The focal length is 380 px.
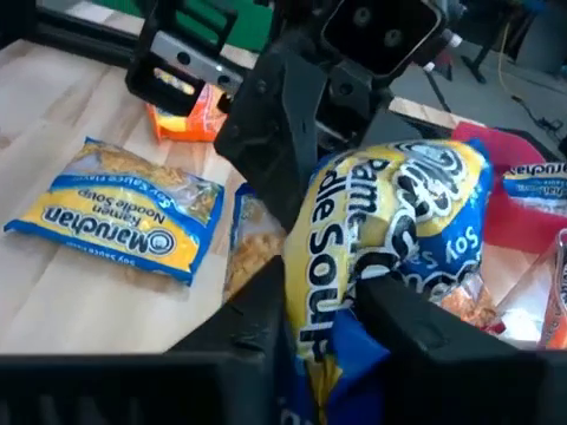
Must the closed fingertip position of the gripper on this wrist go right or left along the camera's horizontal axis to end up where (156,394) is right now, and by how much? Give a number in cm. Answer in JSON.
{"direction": "left", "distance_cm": 2.4}

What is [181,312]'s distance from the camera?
0.932 feet

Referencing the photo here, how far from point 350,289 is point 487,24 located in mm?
5047

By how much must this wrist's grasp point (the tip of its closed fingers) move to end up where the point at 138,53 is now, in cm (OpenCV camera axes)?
(-7.6, -8.9, 6.3)

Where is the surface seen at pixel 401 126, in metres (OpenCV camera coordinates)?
(0.054, -0.039, 0.175)

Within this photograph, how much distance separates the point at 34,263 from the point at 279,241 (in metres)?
0.226

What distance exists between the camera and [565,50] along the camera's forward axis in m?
4.679

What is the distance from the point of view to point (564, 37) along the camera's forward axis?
4584 millimetres

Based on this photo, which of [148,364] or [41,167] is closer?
[148,364]

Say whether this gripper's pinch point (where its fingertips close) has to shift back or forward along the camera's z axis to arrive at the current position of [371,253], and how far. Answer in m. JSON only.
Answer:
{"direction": "back", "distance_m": 0.021}

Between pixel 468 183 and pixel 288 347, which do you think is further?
pixel 468 183

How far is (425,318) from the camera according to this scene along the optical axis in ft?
0.225

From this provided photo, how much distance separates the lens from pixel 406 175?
3.87 inches

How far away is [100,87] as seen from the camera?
46.5 cm

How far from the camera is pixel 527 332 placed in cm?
36.0

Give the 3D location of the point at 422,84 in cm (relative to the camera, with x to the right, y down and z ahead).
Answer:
(122.7, -113.2, 337.6)

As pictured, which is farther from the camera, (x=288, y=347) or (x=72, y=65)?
(x=72, y=65)

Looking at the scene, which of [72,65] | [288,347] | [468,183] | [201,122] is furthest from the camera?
[72,65]

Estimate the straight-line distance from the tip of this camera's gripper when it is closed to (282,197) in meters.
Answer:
0.042

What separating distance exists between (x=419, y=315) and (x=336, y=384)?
22 mm

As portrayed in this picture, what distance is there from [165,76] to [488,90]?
4327 mm

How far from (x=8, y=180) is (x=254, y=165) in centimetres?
26.8

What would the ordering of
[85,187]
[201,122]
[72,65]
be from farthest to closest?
[72,65] → [201,122] → [85,187]

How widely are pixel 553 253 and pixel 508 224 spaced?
11.7cm

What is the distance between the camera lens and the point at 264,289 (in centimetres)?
8.3

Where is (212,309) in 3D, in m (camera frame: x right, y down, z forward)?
(-0.054, 0.074, 0.293)

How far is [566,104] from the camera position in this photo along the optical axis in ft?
13.894
